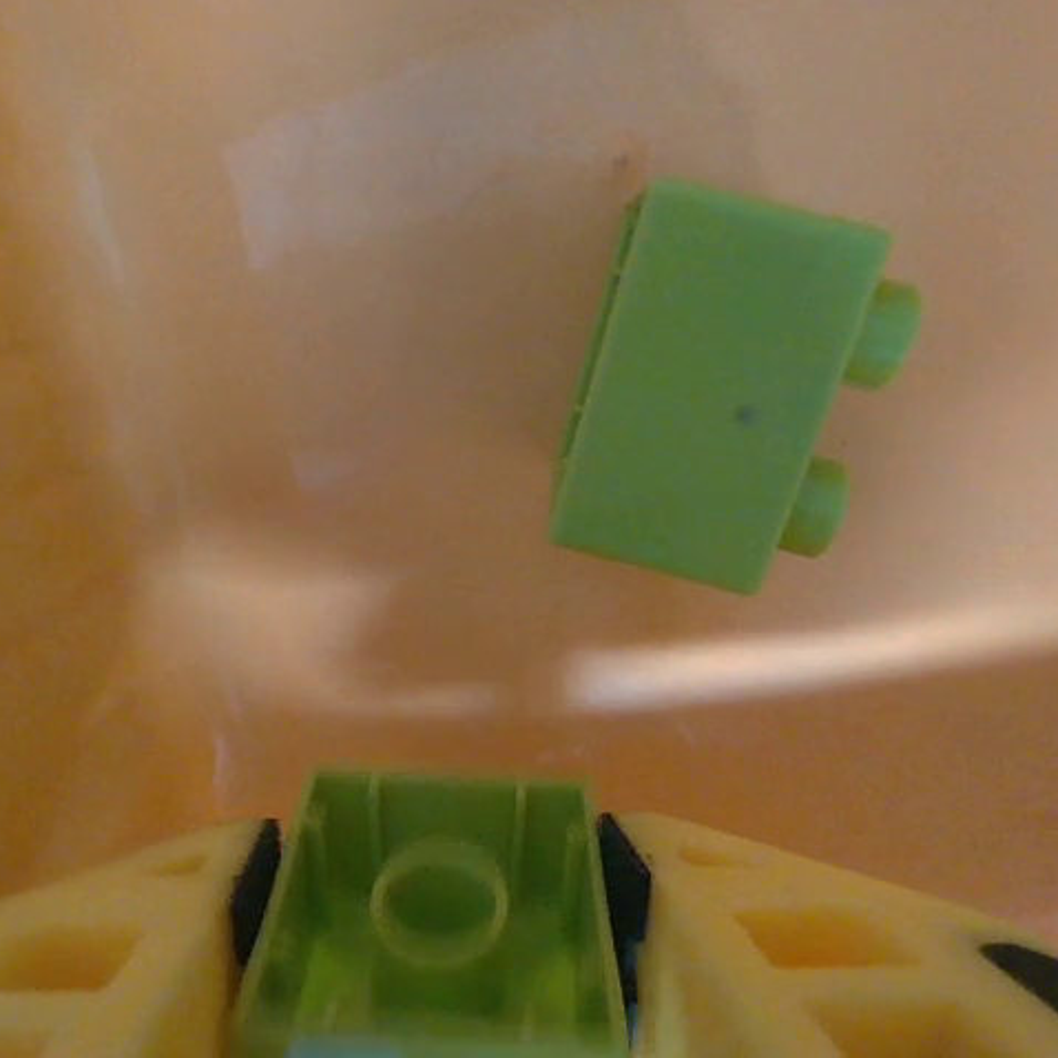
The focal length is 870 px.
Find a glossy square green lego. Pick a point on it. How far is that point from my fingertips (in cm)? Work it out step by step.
Where the fingertips would meet: at (442, 855), depth ≈ 9.3 cm
Glossy square green lego: at (747, 304), depth ≈ 6.8 cm
Ahead = object depth - fingertip depth = 6.8 - 9.3 = -2.5 cm
Right of the fingertips ≈ 2.4 cm
Down from the fingertips ≈ -5.3 cm
Straight-line distance = √(ahead² + right² + down²) = √((-2.5)² + 2.4² + (-5.3)²) = 6.3 cm
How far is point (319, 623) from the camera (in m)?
0.12
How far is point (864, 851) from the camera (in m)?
0.11
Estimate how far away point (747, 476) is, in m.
0.07
